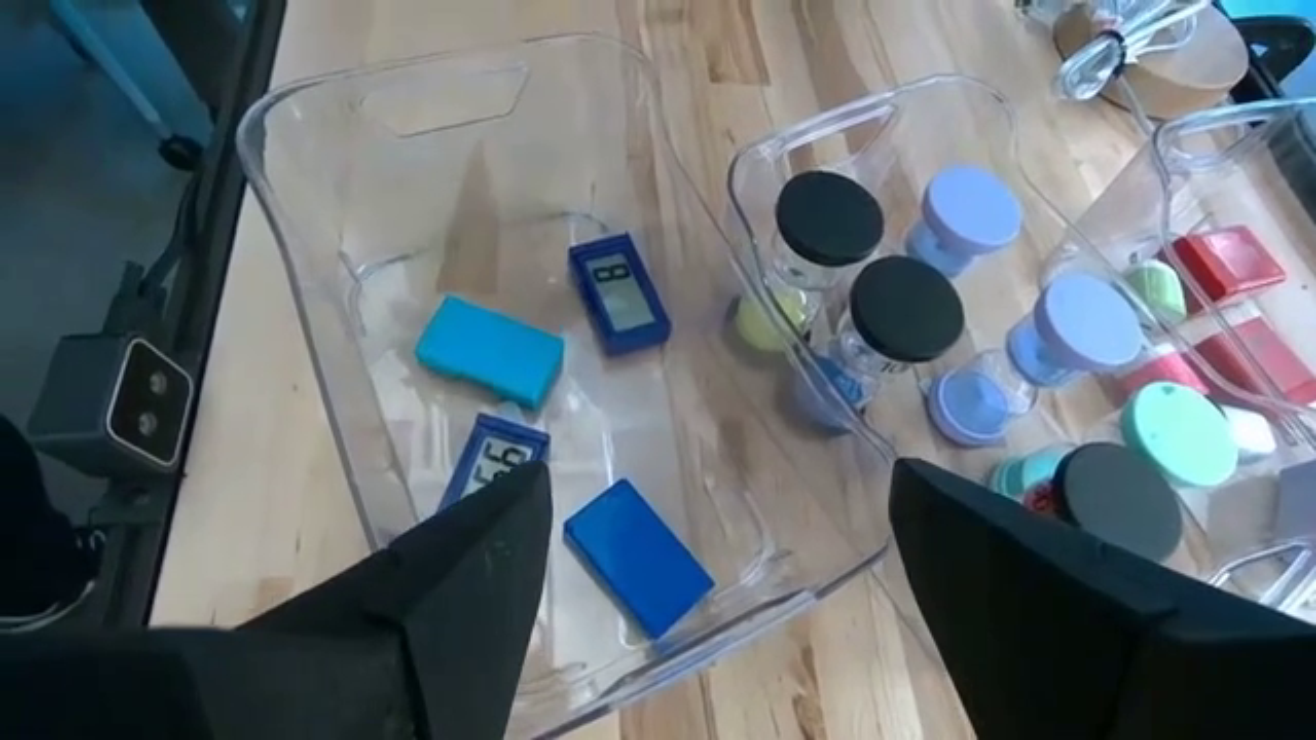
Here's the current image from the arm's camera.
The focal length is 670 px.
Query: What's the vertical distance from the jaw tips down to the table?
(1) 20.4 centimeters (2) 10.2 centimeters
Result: (1) 20.4 centimeters
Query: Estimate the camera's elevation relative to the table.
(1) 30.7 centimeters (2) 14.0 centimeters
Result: (1) 30.7 centimeters
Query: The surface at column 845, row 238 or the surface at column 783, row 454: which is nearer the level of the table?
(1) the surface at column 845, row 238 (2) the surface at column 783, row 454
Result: (2) the surface at column 783, row 454
